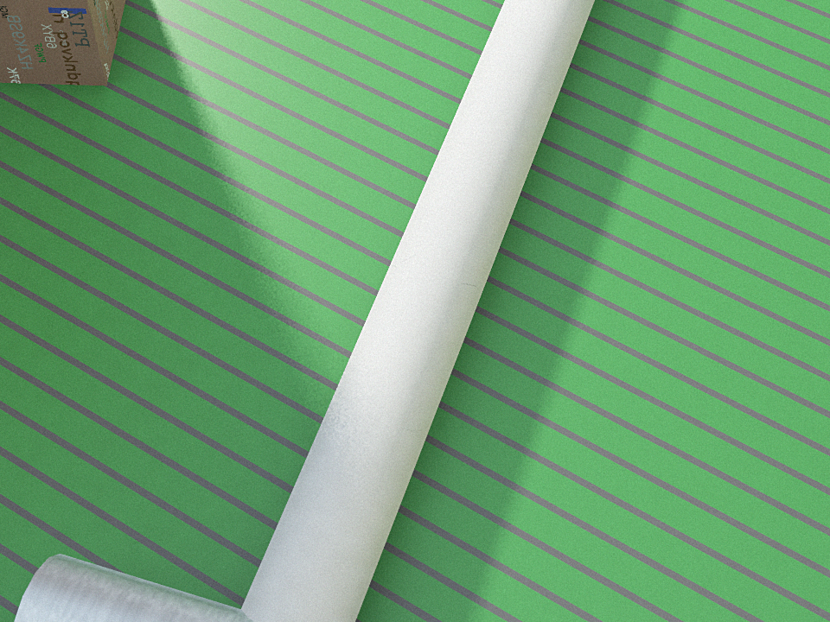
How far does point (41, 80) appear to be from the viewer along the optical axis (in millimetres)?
470

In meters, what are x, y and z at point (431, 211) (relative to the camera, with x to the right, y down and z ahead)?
(0.004, -0.026, 0.411)

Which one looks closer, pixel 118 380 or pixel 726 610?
pixel 726 610

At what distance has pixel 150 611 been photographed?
1.123 feet

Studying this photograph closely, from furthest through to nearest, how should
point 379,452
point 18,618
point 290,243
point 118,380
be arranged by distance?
point 290,243 → point 118,380 → point 379,452 → point 18,618

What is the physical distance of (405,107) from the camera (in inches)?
18.34

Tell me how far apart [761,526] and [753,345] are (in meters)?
0.053

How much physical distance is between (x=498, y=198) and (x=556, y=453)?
6.9 centimetres

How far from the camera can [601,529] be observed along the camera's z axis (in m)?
0.383

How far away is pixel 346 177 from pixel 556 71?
6.6 cm

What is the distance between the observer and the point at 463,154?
0.421 meters

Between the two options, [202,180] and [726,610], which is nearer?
[726,610]

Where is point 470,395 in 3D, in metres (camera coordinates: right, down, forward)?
(0.014, 0.021, 0.406)

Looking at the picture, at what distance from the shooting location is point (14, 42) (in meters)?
0.458

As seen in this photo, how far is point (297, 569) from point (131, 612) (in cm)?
3.7

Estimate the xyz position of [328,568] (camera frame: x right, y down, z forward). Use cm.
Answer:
(-1.9, 5.6, 35.0)

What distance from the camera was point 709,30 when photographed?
48.4 centimetres

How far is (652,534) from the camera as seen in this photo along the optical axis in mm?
382

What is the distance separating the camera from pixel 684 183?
1.469 feet

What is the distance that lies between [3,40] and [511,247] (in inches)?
6.20

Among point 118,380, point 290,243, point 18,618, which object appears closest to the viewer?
point 18,618

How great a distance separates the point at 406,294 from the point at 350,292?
1.40 inches
